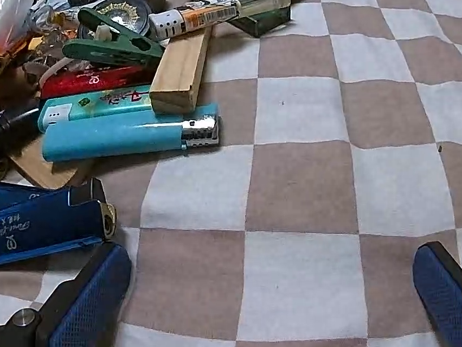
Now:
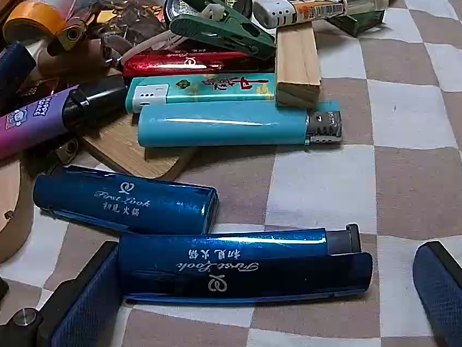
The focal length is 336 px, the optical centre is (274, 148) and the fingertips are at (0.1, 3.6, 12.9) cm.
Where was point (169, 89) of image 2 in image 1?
[72, 108]
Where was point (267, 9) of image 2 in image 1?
[156, 22]
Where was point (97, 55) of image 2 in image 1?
[23, 81]
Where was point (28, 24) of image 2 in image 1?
out of view
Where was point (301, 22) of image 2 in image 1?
[192, 30]
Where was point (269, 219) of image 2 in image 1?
[143, 222]
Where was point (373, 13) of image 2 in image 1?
[276, 11]
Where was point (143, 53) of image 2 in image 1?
[57, 76]
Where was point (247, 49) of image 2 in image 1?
[138, 63]
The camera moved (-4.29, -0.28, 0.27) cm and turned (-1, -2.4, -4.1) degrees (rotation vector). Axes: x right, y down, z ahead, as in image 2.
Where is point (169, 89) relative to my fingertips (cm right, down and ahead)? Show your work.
Same point in image 1: (72, 108)
Lens distortion: too large to triangulate
Depth by eye ≈ 13.9 cm
Right of the camera ≈ -4.5 cm
Down from the camera ≈ -2.5 cm
Offset = (right, down, depth) - fingertips = (-4.5, -2.5, 13.9) - (0.1, 3.6, 12.9) = (-4.6, -6.1, 1.0) cm
If I closed now, would that point be between the fingertips? no
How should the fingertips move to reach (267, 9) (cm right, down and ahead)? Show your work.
Same point in image 1: (156, 22)
Lens distortion: too large to triangulate
Depth by eye ≈ 14.6 cm
Right of the camera ≈ -0.3 cm
Down from the camera ≈ -6.4 cm
Offset = (right, down, depth) - fingertips = (-0.3, -6.4, 14.6) - (0.1, 3.6, 12.9) = (-0.4, -10.0, 1.7) cm
If I closed now, would that point be between the fingertips? no
